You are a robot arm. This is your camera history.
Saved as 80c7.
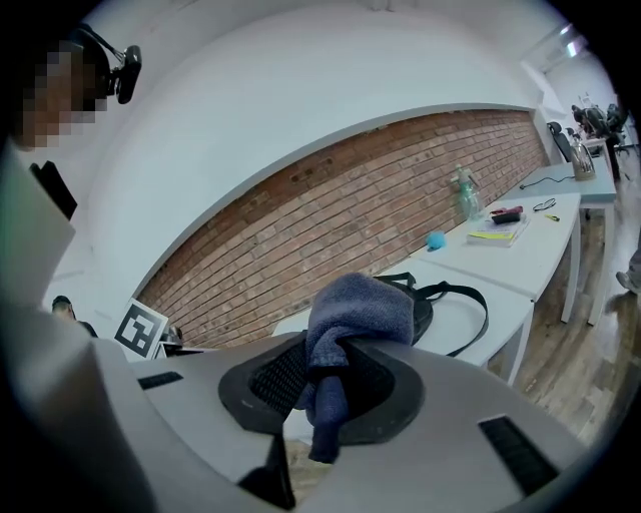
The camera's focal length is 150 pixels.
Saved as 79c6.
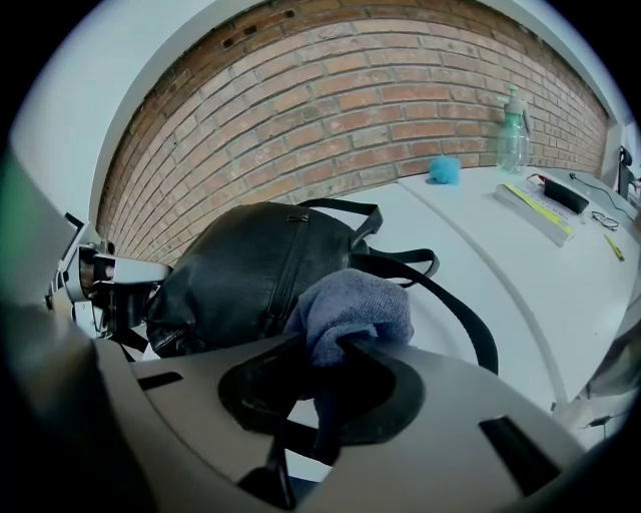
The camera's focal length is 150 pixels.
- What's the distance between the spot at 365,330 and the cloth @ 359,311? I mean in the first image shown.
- 1.3 centimeters.
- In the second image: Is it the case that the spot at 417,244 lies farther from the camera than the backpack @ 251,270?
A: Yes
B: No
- A
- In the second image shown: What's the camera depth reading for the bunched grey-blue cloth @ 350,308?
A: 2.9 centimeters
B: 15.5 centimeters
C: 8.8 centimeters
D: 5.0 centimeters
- C
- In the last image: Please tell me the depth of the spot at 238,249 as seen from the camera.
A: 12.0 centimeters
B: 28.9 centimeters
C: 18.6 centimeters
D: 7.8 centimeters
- C
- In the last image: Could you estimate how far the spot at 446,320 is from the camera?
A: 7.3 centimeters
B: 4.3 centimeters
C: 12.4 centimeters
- C
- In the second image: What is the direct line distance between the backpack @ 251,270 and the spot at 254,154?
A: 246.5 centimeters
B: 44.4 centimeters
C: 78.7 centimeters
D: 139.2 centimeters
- B
